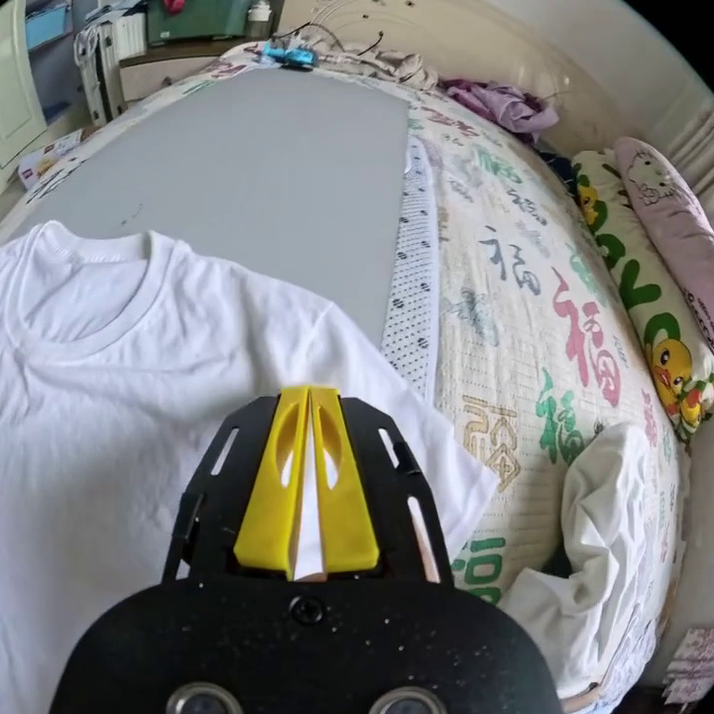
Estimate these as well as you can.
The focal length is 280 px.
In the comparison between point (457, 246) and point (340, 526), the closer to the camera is point (340, 526).
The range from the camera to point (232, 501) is 6.2 centimeters.
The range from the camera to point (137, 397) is 17.1 centimeters.
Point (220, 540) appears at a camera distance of 5.1 centimeters.
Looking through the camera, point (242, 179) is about 32.5 centimeters away.
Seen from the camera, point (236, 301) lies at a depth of 23.0 centimeters.
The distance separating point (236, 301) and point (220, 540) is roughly 21.5 centimeters.
